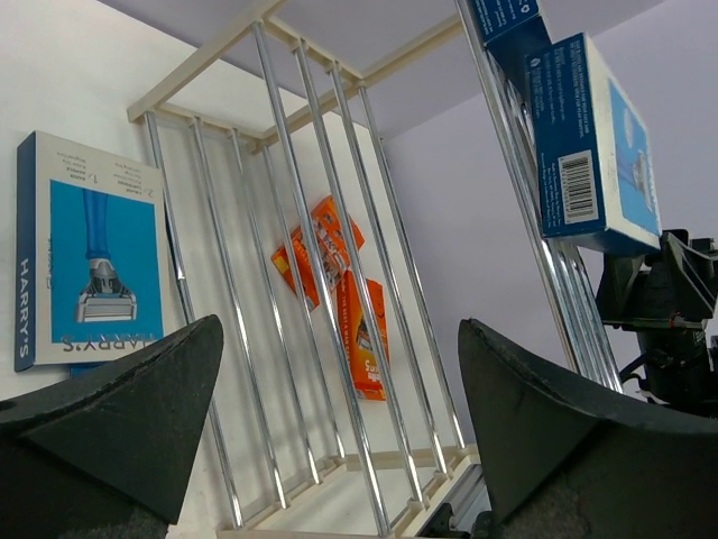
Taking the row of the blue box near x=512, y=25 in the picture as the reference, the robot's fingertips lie below it.
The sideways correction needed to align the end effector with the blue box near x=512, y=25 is 0.093 m to the right.
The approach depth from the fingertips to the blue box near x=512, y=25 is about 0.194 m.
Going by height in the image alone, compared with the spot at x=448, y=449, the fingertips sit higher.
